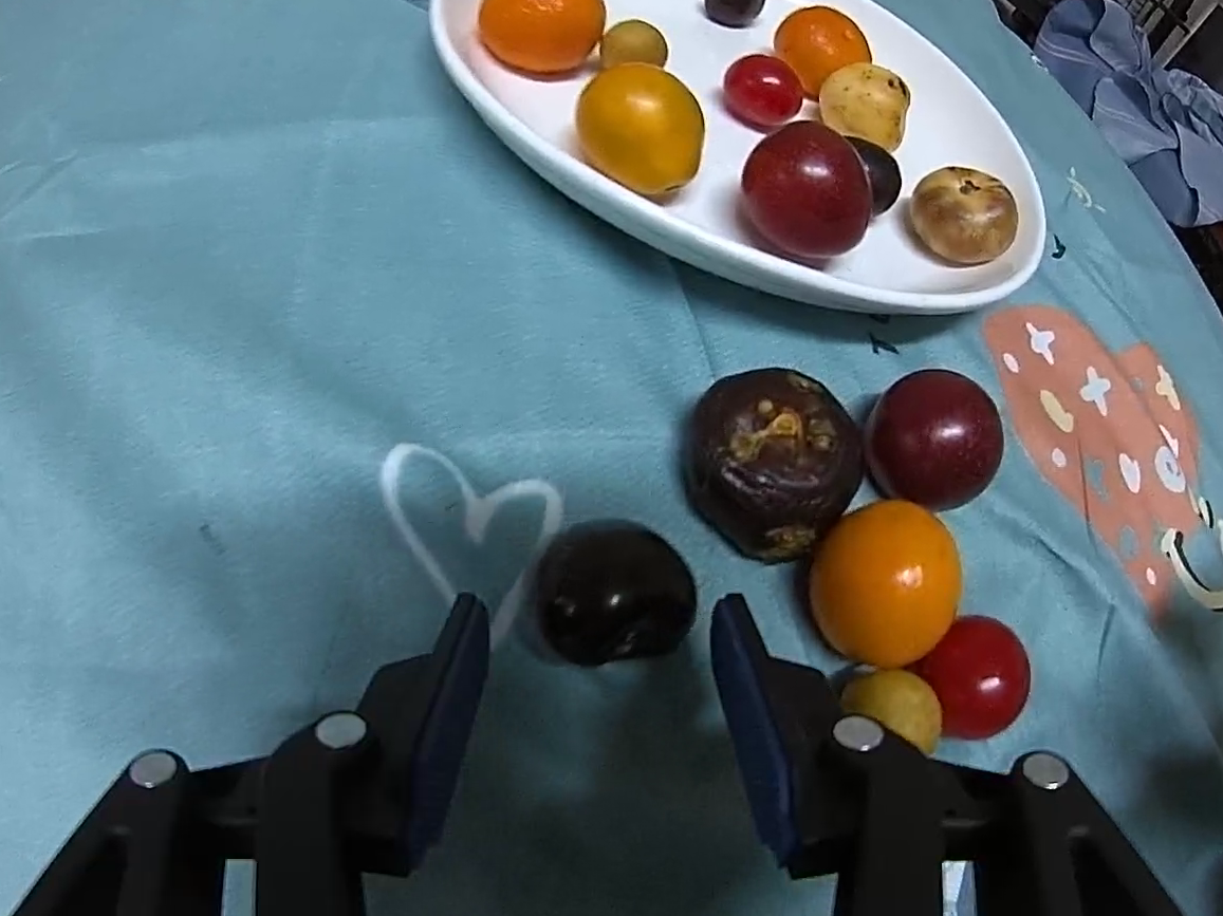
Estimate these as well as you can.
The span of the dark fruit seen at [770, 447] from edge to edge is 4 centimeters.
